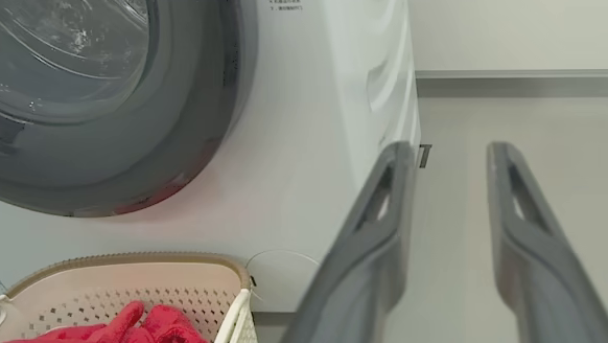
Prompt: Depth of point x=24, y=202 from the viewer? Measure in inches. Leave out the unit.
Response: 25.9

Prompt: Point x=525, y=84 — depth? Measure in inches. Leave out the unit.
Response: 45.8

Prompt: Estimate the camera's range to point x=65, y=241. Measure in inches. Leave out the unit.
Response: 28.0

